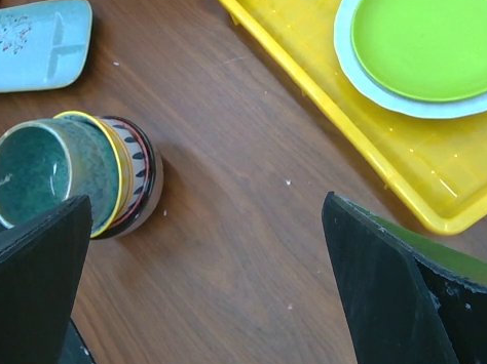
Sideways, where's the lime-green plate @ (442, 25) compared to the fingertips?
Right by 21.9 cm.
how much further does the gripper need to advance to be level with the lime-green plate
About 25.1 cm.
